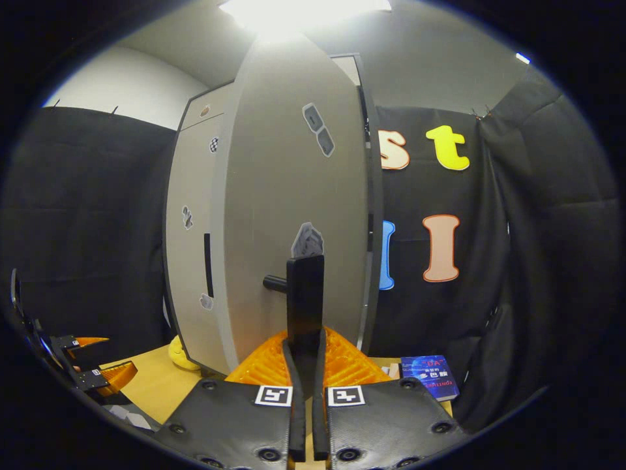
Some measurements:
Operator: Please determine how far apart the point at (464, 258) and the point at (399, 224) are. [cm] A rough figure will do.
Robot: 35 cm.
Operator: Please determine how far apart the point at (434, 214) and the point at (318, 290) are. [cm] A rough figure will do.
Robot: 86 cm.
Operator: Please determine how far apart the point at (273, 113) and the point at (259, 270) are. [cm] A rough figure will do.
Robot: 16 cm.
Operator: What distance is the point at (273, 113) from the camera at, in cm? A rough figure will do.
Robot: 16 cm.
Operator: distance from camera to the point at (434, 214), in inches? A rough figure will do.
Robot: 31 in.
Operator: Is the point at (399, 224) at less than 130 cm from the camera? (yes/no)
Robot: Yes.
